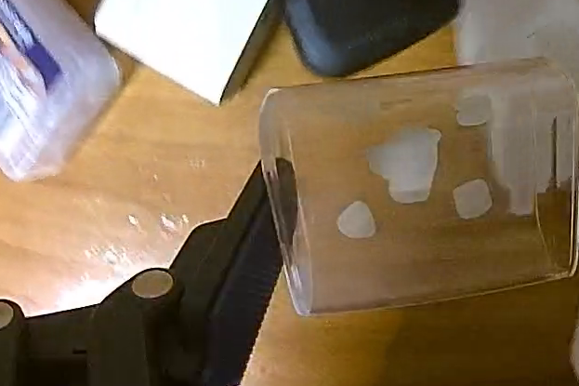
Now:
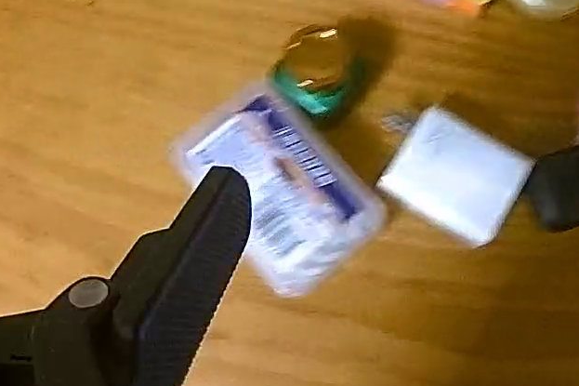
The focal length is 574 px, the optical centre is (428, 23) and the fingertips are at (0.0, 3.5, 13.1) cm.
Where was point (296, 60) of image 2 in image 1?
out of view
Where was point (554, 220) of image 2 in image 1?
[326, 62]
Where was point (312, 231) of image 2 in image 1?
[21, 104]
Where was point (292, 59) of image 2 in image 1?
out of view
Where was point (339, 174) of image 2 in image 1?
[40, 31]
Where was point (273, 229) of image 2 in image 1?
out of view
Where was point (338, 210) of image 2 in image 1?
[39, 77]
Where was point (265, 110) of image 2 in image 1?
out of view
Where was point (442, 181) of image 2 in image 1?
[165, 22]
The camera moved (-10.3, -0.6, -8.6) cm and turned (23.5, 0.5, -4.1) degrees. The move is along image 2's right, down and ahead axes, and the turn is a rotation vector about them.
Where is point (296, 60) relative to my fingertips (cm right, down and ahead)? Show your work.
Match in image 1: out of view, so can't triangulate
Estimated depth ≈ 25.4 cm
Right of the camera = (x − centre x) × depth / focal length = (296 − 428) × 25.4 / 574 = -5.8 cm
Down from the camera = (y − centre y) × depth / focal length = (60 − 23) × 25.4 / 574 = 1.6 cm
Offset = (right, down, depth) − fingertips = (-5.8, 1.6, 25.4) − (0.0, 3.5, 13.1) = (-5.8, -1.9, 12.3) cm
Between the fingers? no
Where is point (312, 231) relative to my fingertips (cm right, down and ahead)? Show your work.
Match in image 1: (21, 104)
Lens distortion: too large to triangulate
Estimated depth ≈ 22.9 cm
Right of the camera ≈ -4.9 cm
Down from the camera ≈ 8.8 cm
Offset = (right, down, depth) − fingertips = (-4.9, 8.8, 22.9) − (0.0, 3.5, 13.1) = (-4.9, 5.3, 9.8) cm
Between the fingers? no
